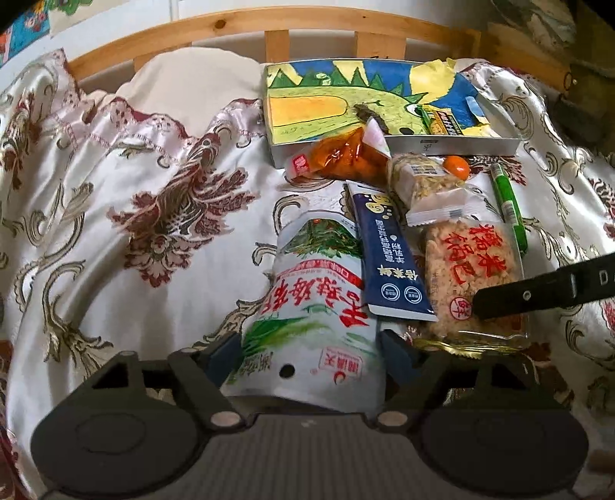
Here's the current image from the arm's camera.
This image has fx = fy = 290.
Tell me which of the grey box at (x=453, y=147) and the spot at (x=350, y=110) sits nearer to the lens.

the grey box at (x=453, y=147)

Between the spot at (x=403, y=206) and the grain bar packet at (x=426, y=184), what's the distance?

approx. 3.7 cm

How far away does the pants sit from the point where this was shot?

pants not visible

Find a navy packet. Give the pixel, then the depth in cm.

(x=392, y=261), 18.4 cm

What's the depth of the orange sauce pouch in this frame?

approx. 27.3 cm

